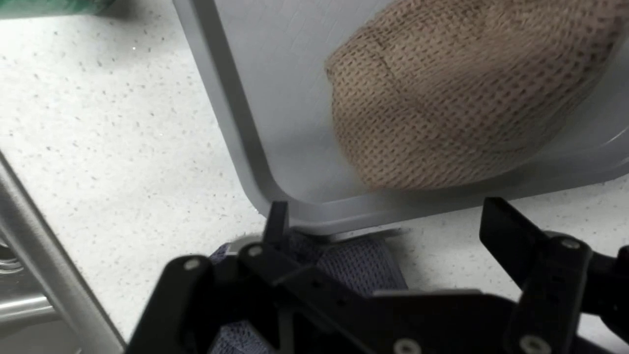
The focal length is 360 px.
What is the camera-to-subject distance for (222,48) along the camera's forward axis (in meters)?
0.233

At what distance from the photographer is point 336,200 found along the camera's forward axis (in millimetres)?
282

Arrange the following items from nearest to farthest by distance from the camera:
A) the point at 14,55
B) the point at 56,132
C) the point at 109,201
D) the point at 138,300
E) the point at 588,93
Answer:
the point at 588,93
the point at 14,55
the point at 56,132
the point at 109,201
the point at 138,300

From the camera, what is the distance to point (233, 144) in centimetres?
25.0

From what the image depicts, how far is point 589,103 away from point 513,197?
0.080 meters

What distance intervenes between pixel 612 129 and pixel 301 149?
0.725 ft

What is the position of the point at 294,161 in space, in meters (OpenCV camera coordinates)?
(-0.017, -0.009, 0.269)

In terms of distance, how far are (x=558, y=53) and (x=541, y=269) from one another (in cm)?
8.7

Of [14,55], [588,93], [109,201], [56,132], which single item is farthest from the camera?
[109,201]

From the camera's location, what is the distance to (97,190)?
28.6 cm

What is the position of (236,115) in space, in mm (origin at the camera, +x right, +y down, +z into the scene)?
(-56, -39, 245)

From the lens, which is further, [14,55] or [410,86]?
[14,55]

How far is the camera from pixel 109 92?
0.254 m

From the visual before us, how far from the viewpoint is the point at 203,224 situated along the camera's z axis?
297mm

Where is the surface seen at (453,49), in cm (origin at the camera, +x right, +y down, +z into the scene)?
(7.1, -6.4, 18.7)

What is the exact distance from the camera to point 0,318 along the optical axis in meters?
0.488

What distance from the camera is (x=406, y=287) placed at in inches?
10.40

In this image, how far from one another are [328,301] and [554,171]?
0.802 feet

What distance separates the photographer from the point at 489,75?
15.3 centimetres

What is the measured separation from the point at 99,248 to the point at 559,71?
345 mm

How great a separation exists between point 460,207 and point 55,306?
0.375 m

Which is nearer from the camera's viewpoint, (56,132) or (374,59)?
(374,59)

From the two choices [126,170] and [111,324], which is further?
[111,324]
